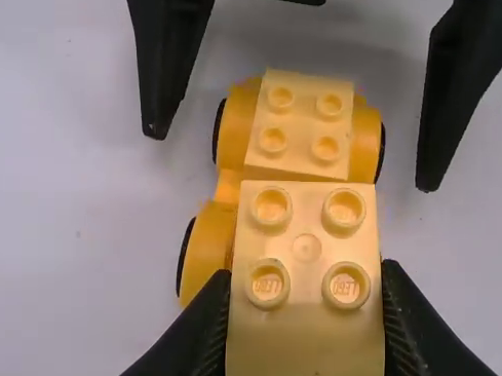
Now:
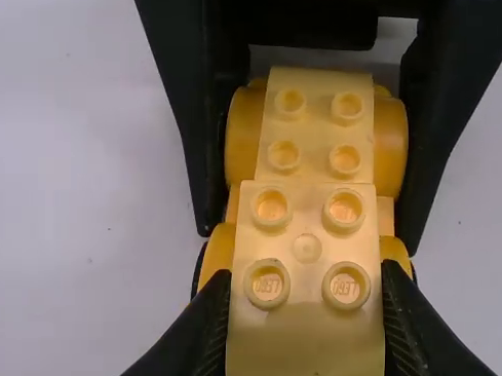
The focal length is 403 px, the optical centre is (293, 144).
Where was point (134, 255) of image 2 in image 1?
[127, 232]
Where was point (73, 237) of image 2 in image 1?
[69, 213]
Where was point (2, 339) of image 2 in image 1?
out of view
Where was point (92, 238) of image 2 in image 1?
[88, 215]
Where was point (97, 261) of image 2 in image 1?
[90, 235]
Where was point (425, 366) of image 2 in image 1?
on the gripper
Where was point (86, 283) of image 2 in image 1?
[79, 254]
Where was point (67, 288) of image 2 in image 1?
[61, 258]
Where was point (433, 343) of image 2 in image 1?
on the gripper
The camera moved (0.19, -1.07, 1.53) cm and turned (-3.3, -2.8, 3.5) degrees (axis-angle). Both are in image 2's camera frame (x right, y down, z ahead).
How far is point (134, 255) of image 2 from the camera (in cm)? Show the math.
In image 1: (127, 232)
Lens distortion: small
Corrected for the turn = (127, 232) rotated by (3.3, 2.8, -3.5) degrees = (156, 216)
Parallax in y = 216 - 255 = -39 px
Pixels from centre = 216 - 144 = 72 px
Depth = (focal length · move down - pixels from centre · move ahead) / parallax = (403 · (-1.07) - 72 · 1.53) / (-39) = (-431.21 - 110.16) / (-39) = -541.37 / (-39) = 13.9 cm
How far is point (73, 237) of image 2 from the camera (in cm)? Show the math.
In image 1: (69, 213)
Lens distortion: small
Corrected for the turn = (69, 213) rotated by (3.3, 2.8, -3.5) degrees = (100, 200)
Parallax in y = 200 - 237 = -37 px
Pixels from centre = 200 - 144 = 56 px
Depth = (focal length · move down - pixels from centre · move ahead) / parallax = (403 · (-1.07) - 56 · 1.53) / (-37) = (-431.21 - 85.68) / (-37) = -516.89 / (-37) = 14.0 cm
